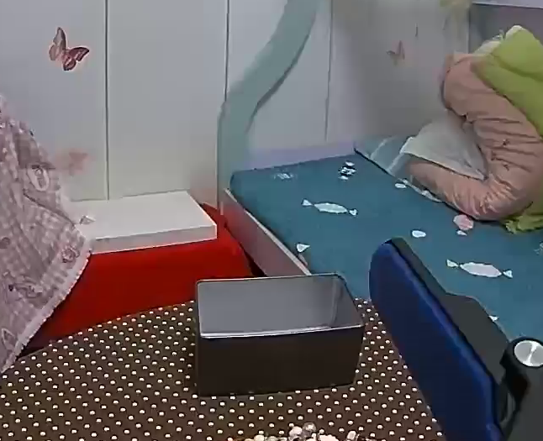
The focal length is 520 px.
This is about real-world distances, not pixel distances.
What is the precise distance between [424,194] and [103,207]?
102.6cm

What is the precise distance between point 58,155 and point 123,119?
0.242 meters

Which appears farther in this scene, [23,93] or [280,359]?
[23,93]

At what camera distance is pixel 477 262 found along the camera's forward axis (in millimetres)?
1244

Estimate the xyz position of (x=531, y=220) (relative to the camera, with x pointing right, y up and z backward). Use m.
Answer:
(0.767, -0.041, -1.387)

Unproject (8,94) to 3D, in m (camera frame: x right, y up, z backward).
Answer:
(-0.792, 0.363, -1.384)

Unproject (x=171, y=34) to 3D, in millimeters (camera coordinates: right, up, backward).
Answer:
(-307, 585, -1525)

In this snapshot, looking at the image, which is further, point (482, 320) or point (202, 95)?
point (202, 95)

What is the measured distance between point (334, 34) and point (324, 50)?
7.3 centimetres

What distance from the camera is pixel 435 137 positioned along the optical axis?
1.629 metres

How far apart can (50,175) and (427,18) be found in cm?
153.8

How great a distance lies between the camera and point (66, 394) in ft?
1.364

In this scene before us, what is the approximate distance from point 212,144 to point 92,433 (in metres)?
1.424

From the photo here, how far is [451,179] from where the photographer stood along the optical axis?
1.540 meters

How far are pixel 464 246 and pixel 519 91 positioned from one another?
0.477 meters

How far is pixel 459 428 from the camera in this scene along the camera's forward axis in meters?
0.083

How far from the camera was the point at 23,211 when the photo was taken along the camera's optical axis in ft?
4.008

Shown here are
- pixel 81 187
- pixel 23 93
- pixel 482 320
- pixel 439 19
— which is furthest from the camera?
pixel 439 19

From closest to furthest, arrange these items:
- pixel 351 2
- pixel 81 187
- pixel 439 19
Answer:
pixel 81 187, pixel 351 2, pixel 439 19

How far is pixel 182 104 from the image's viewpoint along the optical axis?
163.4 centimetres

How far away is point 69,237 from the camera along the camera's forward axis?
1.324 metres

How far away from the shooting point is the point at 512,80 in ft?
4.560

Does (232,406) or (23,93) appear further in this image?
(23,93)
